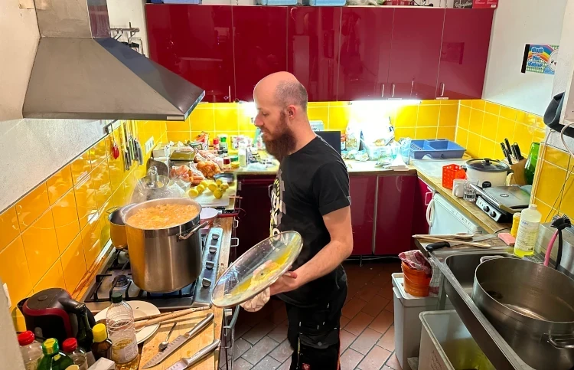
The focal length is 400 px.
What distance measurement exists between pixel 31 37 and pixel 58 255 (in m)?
0.75

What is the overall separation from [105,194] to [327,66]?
1.85m

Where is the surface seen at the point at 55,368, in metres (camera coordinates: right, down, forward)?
(-0.58, 0.46, 1.01)

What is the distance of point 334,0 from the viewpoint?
9.43ft

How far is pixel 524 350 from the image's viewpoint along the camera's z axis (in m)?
1.35

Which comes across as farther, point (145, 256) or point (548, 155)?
point (548, 155)

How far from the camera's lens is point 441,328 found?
1.90 metres

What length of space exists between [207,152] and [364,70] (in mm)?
1372

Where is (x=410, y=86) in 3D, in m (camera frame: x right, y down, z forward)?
(0.97, -0.77, 3.14)

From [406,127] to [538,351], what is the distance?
2487 mm

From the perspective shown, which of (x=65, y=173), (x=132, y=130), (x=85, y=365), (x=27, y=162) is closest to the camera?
(x=85, y=365)

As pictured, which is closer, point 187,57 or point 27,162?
point 27,162

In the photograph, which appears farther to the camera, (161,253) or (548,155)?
(548,155)

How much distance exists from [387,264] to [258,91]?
2.34m

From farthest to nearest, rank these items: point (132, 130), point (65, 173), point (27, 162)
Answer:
1. point (132, 130)
2. point (65, 173)
3. point (27, 162)

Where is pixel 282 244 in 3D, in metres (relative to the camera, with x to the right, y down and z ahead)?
(-0.01, 0.19, 1.27)

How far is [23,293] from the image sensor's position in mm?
1261

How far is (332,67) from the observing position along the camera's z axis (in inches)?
119

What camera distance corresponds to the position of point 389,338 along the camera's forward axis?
2.56 m

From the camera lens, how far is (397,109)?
11.5 feet

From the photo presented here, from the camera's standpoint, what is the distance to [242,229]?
321 cm

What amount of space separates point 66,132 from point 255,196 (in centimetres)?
171

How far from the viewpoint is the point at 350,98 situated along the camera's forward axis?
3115mm
